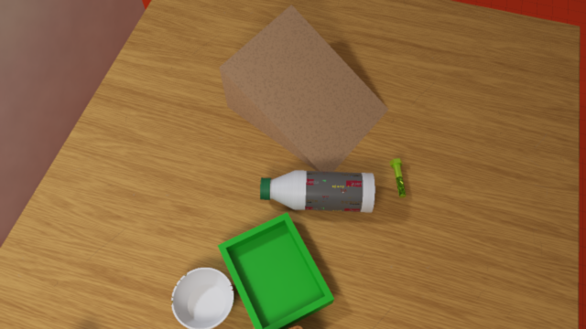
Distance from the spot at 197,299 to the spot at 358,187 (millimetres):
247 mm
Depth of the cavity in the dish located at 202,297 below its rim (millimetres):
30 mm
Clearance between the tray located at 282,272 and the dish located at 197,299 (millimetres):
4 mm
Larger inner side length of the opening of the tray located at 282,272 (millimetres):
109 mm
